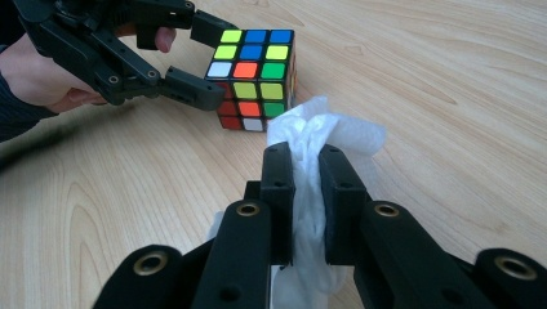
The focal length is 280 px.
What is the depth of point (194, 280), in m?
0.061
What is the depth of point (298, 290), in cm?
9.0
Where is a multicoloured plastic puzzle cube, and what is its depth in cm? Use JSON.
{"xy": [252, 67], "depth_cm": 18.8}
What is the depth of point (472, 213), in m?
0.159
